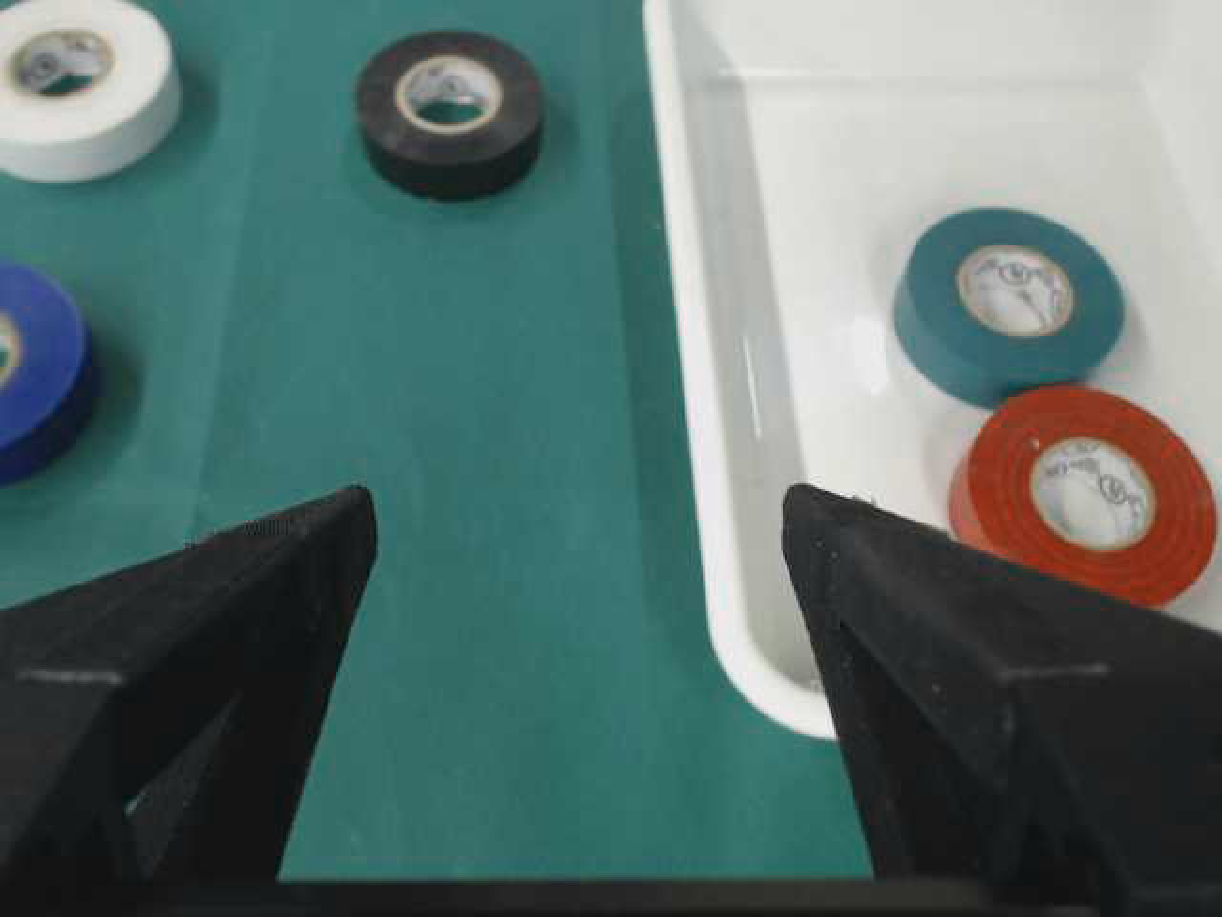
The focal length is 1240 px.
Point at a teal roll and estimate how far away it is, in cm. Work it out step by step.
Position in the image: (936, 325)
Edges: (899, 333), (1110, 267)
Size in the image = sqrt((1110 - 899)^2 + (333 - 267)^2) = 221 px
Actual size: about 7.4 cm
Depth = focal length * actual size / size in the image = 1240 * 7.4 / 221 = 41.5 cm
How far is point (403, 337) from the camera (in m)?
0.40
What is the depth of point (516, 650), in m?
0.35
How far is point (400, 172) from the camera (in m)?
0.42
